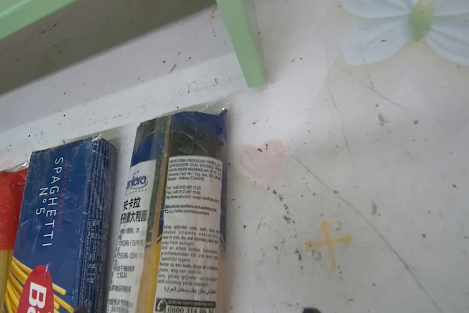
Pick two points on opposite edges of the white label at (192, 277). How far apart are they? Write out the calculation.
Real span ~ 3.5 cm
Endpoints: (158, 275), (217, 280)
Span in the image = sqrt((217 - 158)**2 + (280 - 275)**2) = 59 px
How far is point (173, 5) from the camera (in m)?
0.278
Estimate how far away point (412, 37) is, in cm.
17.8
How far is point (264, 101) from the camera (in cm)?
20.5
